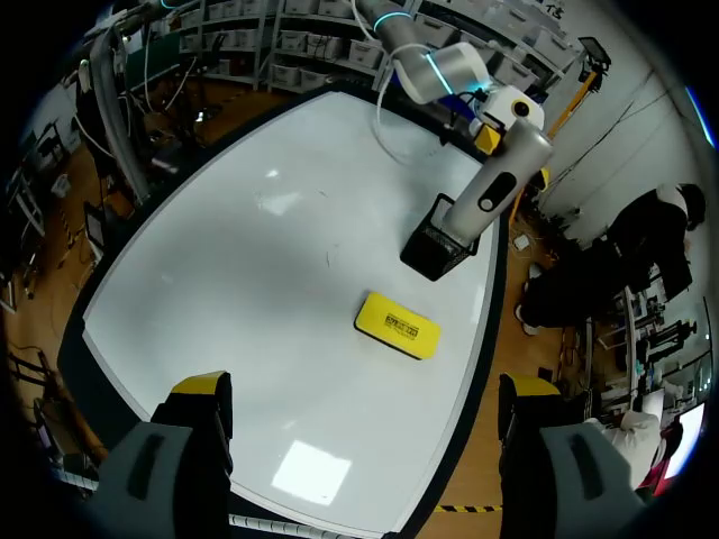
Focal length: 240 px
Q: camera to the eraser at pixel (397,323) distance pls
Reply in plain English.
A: The eraser at pixel (397,323) lies at roughly 29.4 centimetres from the camera.
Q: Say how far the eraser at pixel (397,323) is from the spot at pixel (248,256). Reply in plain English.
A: The real-world distance between the eraser at pixel (397,323) and the spot at pixel (248,256) is approximately 22.0 centimetres.
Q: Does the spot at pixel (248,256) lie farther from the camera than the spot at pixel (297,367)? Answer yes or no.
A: yes
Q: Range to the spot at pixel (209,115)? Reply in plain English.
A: Measured from the camera, the spot at pixel (209,115) is 147.0 centimetres away.
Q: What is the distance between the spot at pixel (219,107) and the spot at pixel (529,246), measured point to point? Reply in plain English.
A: The straight-line distance between the spot at pixel (219,107) and the spot at pixel (529,246) is 328.0 centimetres.
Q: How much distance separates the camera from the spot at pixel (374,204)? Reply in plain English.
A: The range from the camera to the spot at pixel (374,204) is 39.9 centimetres.
